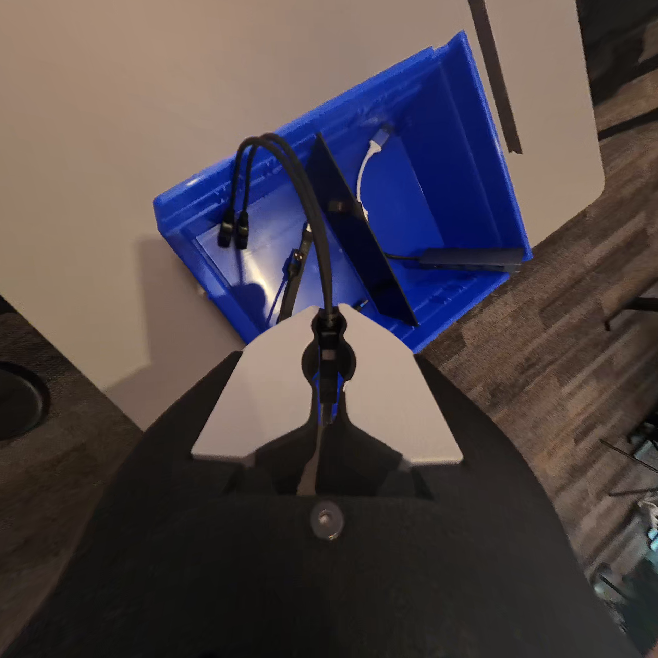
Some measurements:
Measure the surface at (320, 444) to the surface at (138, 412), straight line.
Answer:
21.5 centimeters
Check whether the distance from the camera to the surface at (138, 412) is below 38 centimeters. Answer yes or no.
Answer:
yes
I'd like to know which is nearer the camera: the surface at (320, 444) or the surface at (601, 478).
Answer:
the surface at (320, 444)
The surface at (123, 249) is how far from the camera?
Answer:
25.9 centimeters
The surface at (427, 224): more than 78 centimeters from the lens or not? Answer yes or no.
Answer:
no
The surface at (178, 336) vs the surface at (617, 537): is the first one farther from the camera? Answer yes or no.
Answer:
no
